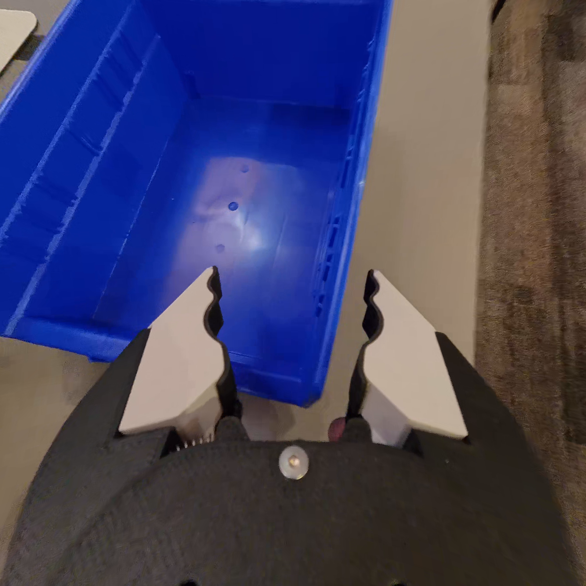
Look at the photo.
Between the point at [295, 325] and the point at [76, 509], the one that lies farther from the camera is the point at [295, 325].
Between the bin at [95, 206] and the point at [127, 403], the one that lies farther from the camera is the bin at [95, 206].
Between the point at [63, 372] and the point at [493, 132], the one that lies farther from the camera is the point at [493, 132].
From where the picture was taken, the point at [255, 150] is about 25cm away.
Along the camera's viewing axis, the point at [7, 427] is 20cm out.
